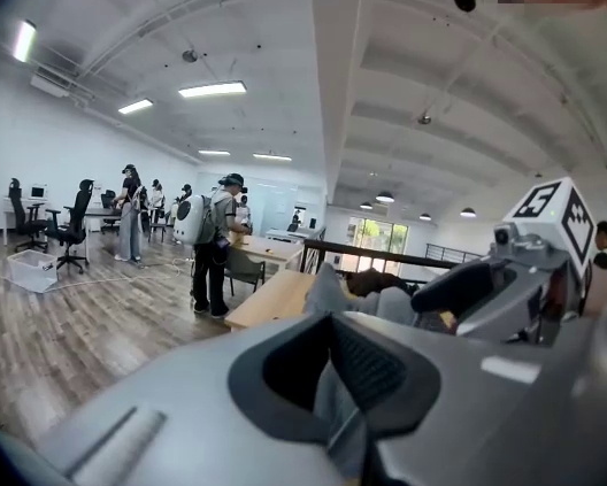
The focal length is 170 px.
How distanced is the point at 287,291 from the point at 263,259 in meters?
0.849

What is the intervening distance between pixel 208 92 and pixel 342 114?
2.239m

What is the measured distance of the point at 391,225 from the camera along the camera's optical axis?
20.792 feet

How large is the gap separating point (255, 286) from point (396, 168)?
18.641 feet

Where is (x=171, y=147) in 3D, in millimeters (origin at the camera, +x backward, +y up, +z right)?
(-4442, 2896, -4299)

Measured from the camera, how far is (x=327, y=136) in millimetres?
1744

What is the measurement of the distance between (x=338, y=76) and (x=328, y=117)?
1.784ft

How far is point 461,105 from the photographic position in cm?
175.9

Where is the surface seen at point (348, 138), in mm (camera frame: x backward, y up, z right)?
(-4323, 3013, 1255)

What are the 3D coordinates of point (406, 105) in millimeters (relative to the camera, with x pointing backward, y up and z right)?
(-2391, 2690, 1950)

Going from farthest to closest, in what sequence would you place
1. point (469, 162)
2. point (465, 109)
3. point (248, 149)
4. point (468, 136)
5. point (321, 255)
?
point (248, 149), point (469, 162), point (468, 136), point (465, 109), point (321, 255)

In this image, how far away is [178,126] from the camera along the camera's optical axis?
435.5 centimetres

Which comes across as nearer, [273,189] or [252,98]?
[252,98]

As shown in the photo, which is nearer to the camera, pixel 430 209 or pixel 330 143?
pixel 330 143

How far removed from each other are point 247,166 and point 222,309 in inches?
204.60

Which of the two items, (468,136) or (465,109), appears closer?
(465,109)

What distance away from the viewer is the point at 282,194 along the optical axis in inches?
229.09

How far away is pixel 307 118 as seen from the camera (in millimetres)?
3676

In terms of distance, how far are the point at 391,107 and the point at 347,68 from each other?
2.934 m

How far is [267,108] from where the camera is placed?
346.6 cm

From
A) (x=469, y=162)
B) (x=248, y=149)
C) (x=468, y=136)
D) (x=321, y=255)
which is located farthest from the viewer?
(x=248, y=149)

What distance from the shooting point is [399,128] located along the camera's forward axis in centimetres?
313.7

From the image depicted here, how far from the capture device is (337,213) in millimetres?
6788
